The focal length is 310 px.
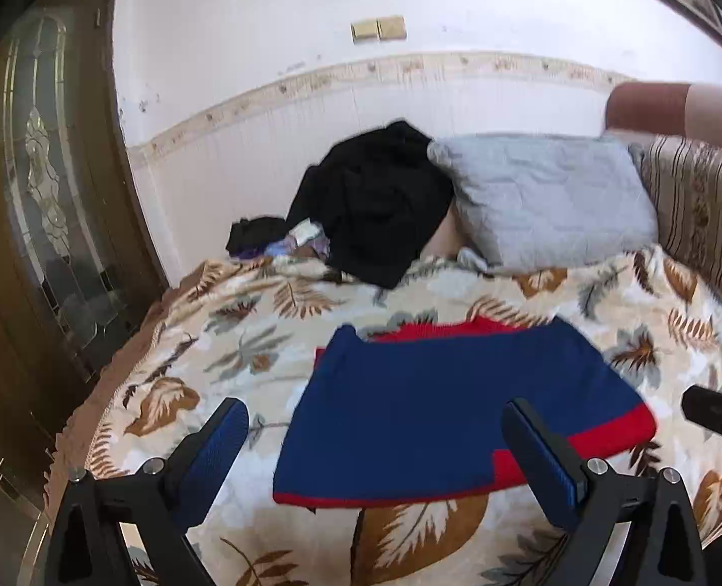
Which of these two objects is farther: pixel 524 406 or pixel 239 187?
pixel 239 187

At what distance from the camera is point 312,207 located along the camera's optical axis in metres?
0.868

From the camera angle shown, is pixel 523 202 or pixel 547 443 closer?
pixel 547 443

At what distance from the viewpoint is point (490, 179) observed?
0.586 m

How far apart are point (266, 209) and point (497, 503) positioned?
1077 mm

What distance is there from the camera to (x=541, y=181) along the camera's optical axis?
0.571 meters

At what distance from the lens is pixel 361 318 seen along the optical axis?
534 millimetres

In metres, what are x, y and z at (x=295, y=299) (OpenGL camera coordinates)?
(-0.133, -0.012, -0.616)

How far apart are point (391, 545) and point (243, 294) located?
608 millimetres

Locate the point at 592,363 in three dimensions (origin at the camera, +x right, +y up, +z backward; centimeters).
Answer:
(29.1, -8.3, -30.0)

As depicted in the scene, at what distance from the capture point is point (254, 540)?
207 millimetres

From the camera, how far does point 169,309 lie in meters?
0.632

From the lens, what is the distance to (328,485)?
24.1cm

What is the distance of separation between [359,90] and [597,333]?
92.6 centimetres

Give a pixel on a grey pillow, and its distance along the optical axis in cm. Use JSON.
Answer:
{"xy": [544, 197], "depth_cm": 55.9}

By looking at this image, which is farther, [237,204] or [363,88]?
[237,204]

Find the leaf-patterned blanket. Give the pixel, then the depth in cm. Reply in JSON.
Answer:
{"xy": [197, 348], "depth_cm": 53.2}

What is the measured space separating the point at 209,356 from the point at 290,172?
0.711m

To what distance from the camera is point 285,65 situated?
0.803 metres
